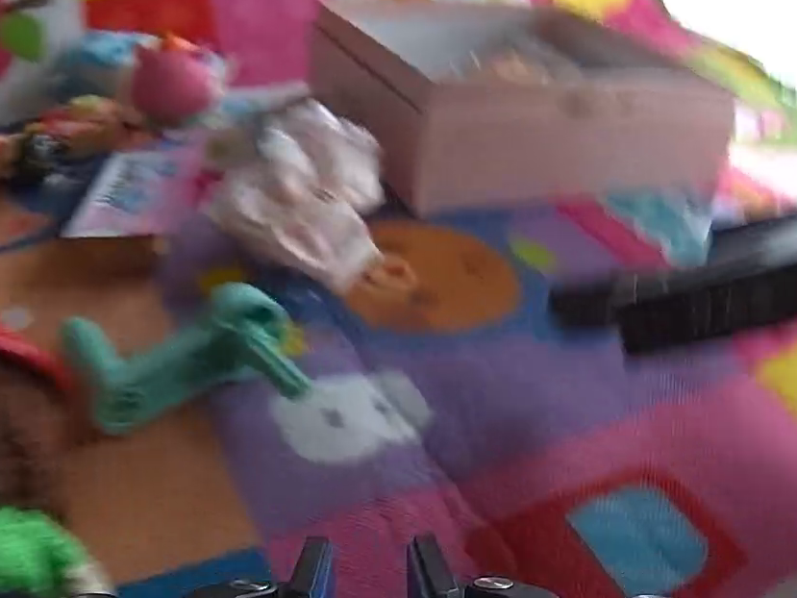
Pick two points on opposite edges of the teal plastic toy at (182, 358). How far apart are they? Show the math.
Physical size ≈ 6.9 cm
Edge pixels: (84, 381), (288, 334)
Apparent size = √((288 − 84)² + (381 − 334)²) = 209 px
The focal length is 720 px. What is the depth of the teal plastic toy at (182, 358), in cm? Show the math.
Depth = focal length × physical size ÷ apparent size = 720 × 6.9 ÷ 209 = 23.8 cm
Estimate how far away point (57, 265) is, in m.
0.294
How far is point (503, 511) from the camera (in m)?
0.203
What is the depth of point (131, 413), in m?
0.216
